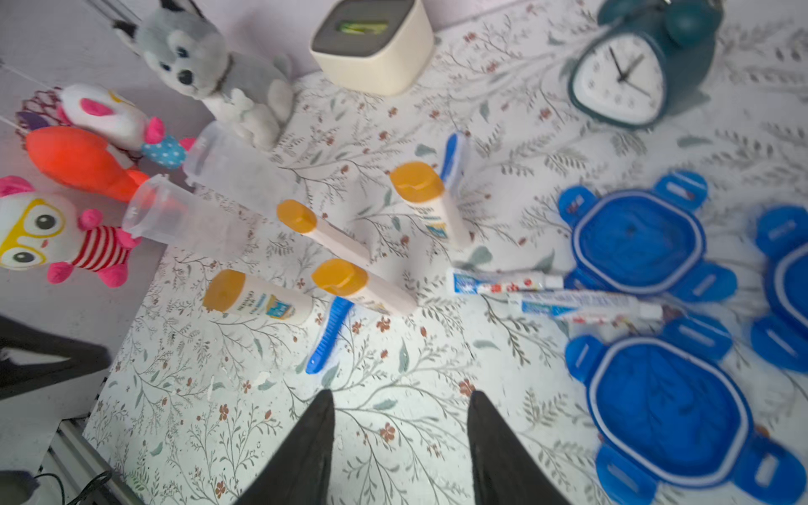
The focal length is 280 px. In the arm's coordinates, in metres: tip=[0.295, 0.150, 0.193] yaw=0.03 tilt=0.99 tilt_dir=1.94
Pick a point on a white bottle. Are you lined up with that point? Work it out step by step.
White bottle: at (338, 276)
Spot straight below the gripper: (499, 400)
Gap right in the image ≈ -0.084 m
Gap up in the image ≈ 0.078 m
Image right, in the arm's axes = (cos(yaw), sin(yaw)) = (cos(0.03), sin(0.03)) = (1.000, 0.030)
Image up, in the arm's axes = (-sin(yaw), cos(yaw)) = (-0.030, 1.000)
Move = gap right × image right + gap up × image up = -0.084 × (1.000, 0.030) + 0.078 × (-0.030, 1.000) = (-0.086, 0.075) m
Goal = tip + move = (0.295, 0.150) + (-0.086, 0.075) = (0.209, 0.225) m
Length of the move = √((-0.086)² + 0.075²) = 0.114 m
Lined up (within 0.02 m)? 0.114 ≥ 0.02, so no
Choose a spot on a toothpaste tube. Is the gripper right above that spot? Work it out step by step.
Toothpaste tube: at (590, 307)
Spot straight below the gripper: (499, 400)
Gap right in the image ≈ 0.081 m
Gap up in the image ≈ 0.062 m
Image right, in the arm's axes = (cos(yaw), sin(yaw)) = (cos(0.03), sin(0.03)) = (1.000, 0.030)
Image up, in the arm's axes = (-sin(yaw), cos(yaw)) = (-0.030, 1.000)
Move = gap right × image right + gap up × image up = 0.081 × (1.000, 0.030) + 0.062 × (-0.030, 1.000) = (0.079, 0.064) m
Goal = tip + move = (0.295, 0.150) + (0.079, 0.064) = (0.374, 0.214) m
Length of the move = √(0.079² + 0.064²) = 0.102 m
Lined up (within 0.02 m)? 0.102 ≥ 0.02, so no
